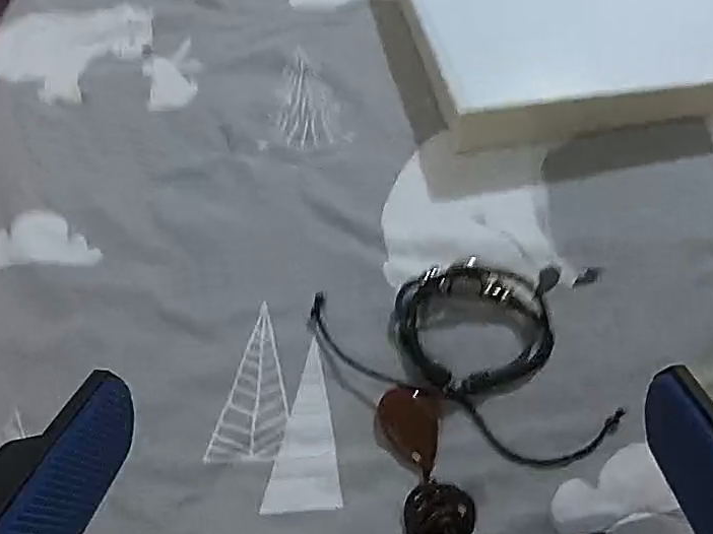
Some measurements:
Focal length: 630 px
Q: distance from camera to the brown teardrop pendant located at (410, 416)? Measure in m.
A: 0.257
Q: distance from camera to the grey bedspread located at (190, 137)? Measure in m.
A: 0.360
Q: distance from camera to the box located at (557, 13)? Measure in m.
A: 0.427
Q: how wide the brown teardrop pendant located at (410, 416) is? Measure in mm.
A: 27
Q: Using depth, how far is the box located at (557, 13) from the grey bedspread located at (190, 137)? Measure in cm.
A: 26.7
